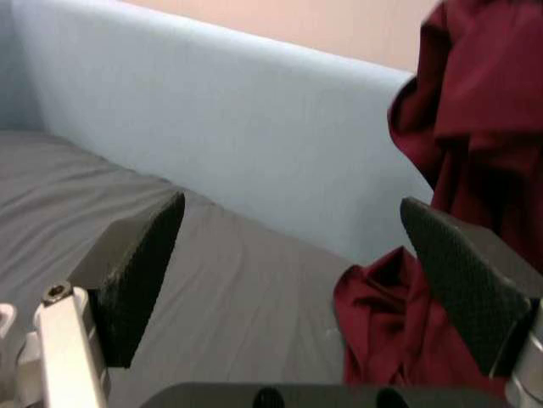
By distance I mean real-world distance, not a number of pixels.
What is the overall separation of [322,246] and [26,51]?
1038 mm

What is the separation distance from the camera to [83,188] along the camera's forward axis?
63.2 centimetres

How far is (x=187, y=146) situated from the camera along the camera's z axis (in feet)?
2.61

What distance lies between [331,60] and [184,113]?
41.2 centimetres

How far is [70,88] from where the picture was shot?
33.97 inches

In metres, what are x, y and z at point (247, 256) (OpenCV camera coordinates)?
(-0.045, 0.079, 0.580)

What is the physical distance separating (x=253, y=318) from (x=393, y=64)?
62.3 centimetres

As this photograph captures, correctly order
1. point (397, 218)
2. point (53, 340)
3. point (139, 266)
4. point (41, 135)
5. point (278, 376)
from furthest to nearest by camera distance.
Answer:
point (41, 135), point (397, 218), point (278, 376), point (139, 266), point (53, 340)

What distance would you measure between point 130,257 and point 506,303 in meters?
0.11

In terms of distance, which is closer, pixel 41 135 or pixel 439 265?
pixel 439 265

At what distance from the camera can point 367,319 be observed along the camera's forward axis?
472 millimetres

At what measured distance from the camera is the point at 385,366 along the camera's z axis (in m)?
0.40

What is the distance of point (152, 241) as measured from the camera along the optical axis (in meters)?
0.10

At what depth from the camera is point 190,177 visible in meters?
0.81

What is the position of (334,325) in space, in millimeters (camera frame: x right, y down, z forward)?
(114, 154, 472)

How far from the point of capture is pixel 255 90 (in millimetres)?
710

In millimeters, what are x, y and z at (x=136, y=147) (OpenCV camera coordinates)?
(-410, -135, 844)

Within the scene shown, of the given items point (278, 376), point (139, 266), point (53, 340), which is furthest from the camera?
point (278, 376)

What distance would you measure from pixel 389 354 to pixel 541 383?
1.294 feet

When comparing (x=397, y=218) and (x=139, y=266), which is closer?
(x=139, y=266)

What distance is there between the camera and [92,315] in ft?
0.24

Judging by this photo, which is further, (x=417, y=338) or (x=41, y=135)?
(x=41, y=135)

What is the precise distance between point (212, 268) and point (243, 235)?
13.1cm
